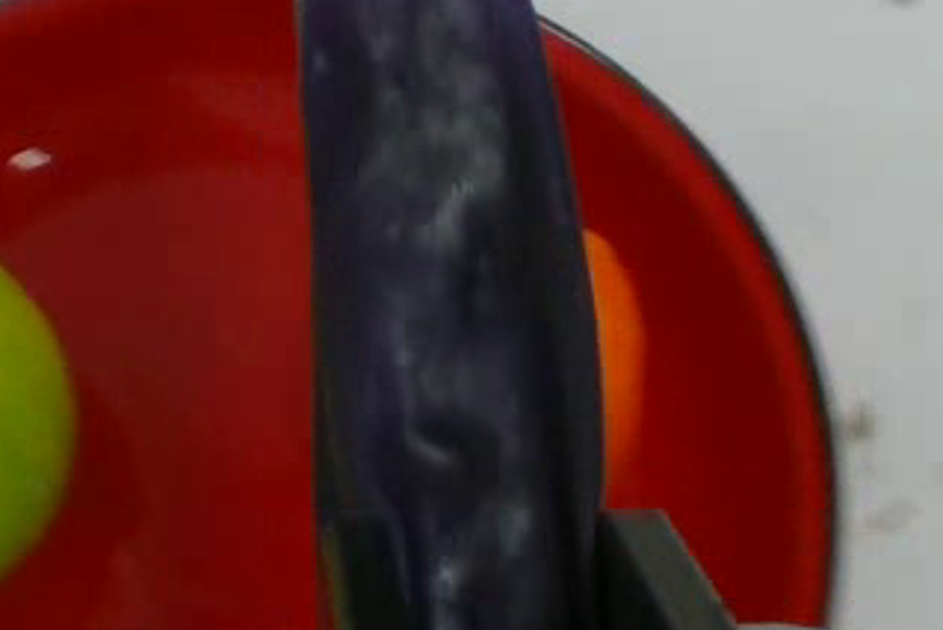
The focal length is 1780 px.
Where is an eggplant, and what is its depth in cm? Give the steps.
Location: (456, 323)
Opposite edges: (313, 314), (586, 283)
Apparent span = sqrt((586 - 313)^2 + (314 - 283)^2) = 275 px
Actual span ≈ 3.1 cm
Depth = focal length * actual span / apparent span = 1780 * 3.1 / 275 = 20.1 cm
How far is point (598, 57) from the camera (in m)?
0.365
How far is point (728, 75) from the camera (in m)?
0.398
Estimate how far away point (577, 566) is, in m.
0.190
